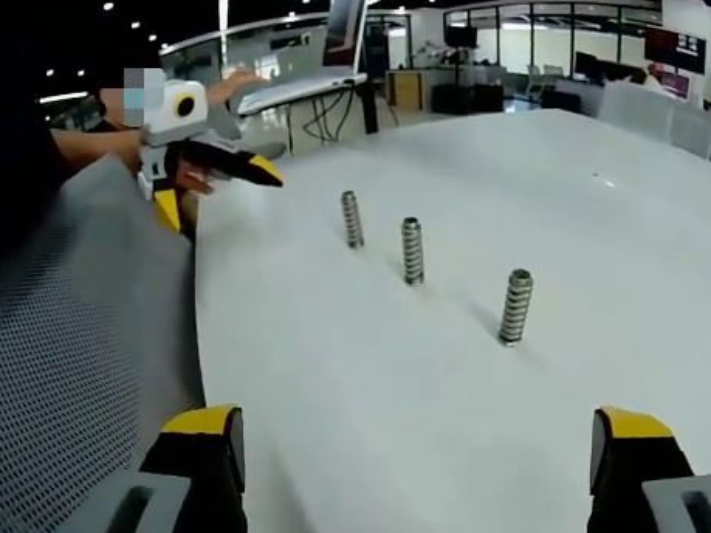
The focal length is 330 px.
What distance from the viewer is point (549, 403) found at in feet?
0.527

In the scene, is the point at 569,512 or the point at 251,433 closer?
the point at 569,512

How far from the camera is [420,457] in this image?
155 mm

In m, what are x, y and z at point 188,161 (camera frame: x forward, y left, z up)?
(0.341, 0.203, 0.122)

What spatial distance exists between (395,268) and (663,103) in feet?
3.623

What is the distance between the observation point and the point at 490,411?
16.8 cm

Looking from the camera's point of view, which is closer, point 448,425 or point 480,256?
point 448,425

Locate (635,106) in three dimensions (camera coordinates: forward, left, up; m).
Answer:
(0.685, -0.892, 0.548)

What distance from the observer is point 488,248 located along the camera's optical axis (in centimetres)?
30.3

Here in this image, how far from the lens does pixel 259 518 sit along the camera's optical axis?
0.446ft

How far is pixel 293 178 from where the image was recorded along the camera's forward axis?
56.9 cm

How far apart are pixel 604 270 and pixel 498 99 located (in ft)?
16.645

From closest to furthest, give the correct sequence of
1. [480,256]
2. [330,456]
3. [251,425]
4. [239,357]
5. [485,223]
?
[330,456]
[251,425]
[239,357]
[480,256]
[485,223]

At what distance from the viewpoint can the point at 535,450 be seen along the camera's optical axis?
0.140 m

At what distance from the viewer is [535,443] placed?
143 millimetres

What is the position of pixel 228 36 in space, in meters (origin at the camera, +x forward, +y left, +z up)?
(4.390, 2.393, 3.946)

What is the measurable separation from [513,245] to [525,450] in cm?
21.3

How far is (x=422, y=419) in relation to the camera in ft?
0.573

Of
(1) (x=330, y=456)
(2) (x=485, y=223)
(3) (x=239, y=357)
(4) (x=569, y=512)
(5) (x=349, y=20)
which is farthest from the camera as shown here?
(5) (x=349, y=20)

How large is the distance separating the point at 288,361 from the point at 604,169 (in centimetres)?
59.8

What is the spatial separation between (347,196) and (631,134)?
102.4 cm

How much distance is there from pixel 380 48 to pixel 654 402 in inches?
222.88
